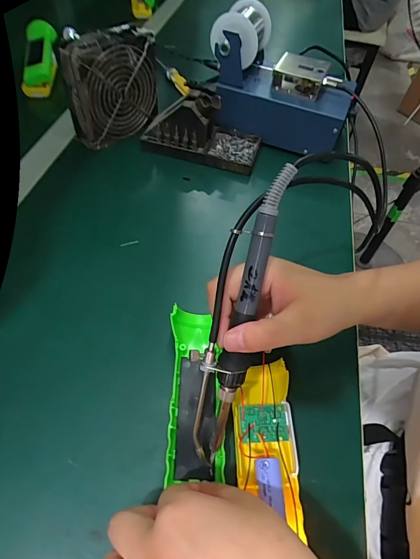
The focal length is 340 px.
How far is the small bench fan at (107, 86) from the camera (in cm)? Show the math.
Edges: (107, 28), (107, 146)
Real size ≈ 16.1 cm
Size in the image = 146 - 28 = 118 px
Distance from the camera = focal length * real size / size in the image = 340 * 16.1 / 118 = 46.4 cm
